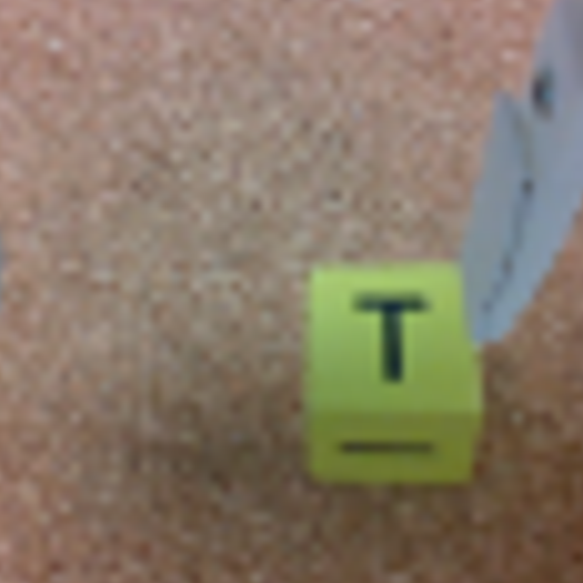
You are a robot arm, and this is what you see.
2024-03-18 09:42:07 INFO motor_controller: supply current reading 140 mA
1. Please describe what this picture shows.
The picture shows a yellow-green cube marked with a dark letter T on a speckled brown surface, with a grey gripper finger beside it.
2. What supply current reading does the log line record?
140 mA
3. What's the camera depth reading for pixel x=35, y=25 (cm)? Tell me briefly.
The depth of pixel x=35, y=25 is 32.0 centimeters.
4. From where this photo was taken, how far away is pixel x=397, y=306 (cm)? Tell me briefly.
Looking through the camera, pixel x=397, y=306 is about 21.8 centimeters away.
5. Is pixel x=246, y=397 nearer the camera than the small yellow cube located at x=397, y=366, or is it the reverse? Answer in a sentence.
Of pixel x=246, y=397 and the small yellow cube located at x=397, y=366, the shallower in depth is the small yellow cube located at x=397, y=366.
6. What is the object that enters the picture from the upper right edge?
A grey gripper finger
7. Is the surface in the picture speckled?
Yes, the surface is speckled.
